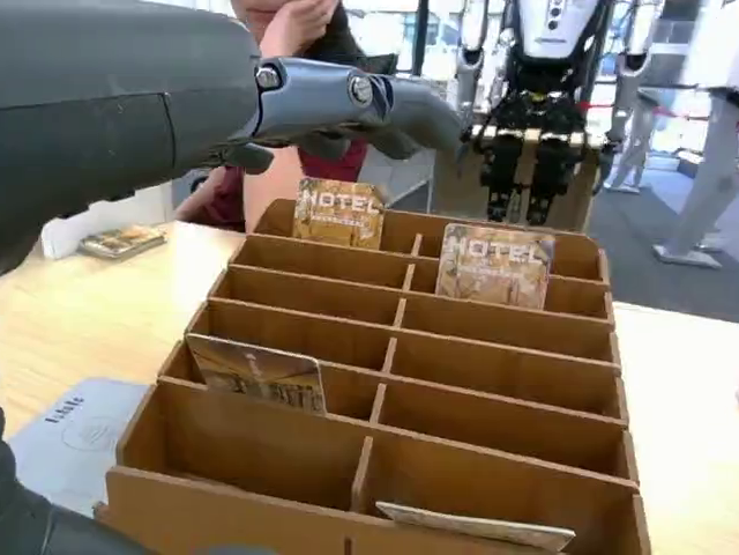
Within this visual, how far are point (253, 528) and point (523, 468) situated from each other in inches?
4.06

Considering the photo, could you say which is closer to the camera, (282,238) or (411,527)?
(411,527)

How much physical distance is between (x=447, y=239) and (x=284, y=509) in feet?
0.516

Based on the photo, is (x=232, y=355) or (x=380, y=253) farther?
(x=380, y=253)

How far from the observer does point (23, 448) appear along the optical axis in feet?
0.819

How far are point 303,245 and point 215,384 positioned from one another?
10.0 cm

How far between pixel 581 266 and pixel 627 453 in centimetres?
11.7

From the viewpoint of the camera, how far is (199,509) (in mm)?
181

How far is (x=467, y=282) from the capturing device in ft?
0.872

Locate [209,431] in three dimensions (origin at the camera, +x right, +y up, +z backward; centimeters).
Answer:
(-7.4, -7.1, -22.2)

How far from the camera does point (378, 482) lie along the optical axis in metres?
0.207

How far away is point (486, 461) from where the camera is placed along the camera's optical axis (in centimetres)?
19.1

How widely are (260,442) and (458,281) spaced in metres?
0.129

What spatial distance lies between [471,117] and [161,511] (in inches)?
82.04

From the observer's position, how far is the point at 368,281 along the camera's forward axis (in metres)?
0.282

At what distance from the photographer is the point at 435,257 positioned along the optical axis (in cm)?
29.4

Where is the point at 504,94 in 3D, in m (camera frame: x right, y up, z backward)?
(0.544, 0.748, -2.057)

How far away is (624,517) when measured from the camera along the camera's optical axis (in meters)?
0.180

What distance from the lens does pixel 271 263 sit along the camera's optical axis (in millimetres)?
290

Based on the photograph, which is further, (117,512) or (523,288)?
(523,288)

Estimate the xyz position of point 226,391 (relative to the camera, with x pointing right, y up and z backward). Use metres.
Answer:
(-0.063, -0.050, -0.214)
